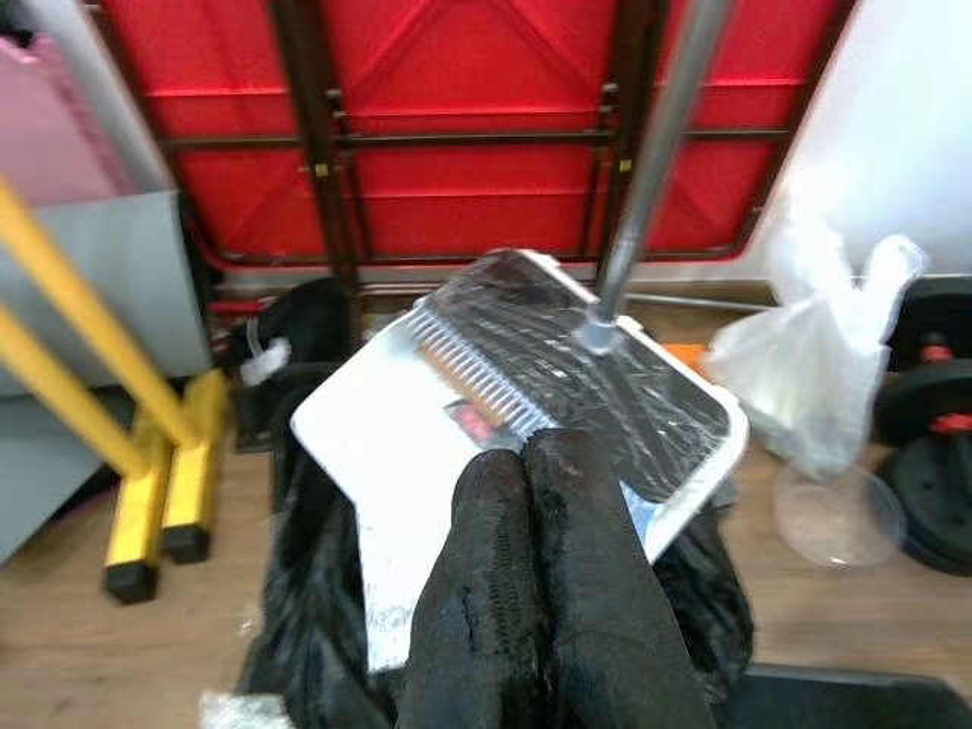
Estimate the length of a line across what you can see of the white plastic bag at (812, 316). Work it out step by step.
True size ≈ 34.5 cm
Edges: (768, 446), (841, 235)
Size in the image = √((841 - 768)² + (446 - 235)²) = 223 px
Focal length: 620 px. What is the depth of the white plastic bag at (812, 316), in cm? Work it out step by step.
Distance from the camera = focal length × true size / size in the image = 620 × 34.5 / 223 = 95.9 cm
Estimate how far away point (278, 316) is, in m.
1.087
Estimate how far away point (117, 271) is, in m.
0.802
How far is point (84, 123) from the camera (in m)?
0.829
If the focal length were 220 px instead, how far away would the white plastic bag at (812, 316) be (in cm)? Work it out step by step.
Distance from the camera = focal length × true size / size in the image = 220 × 34.5 / 223 = 34.0 cm
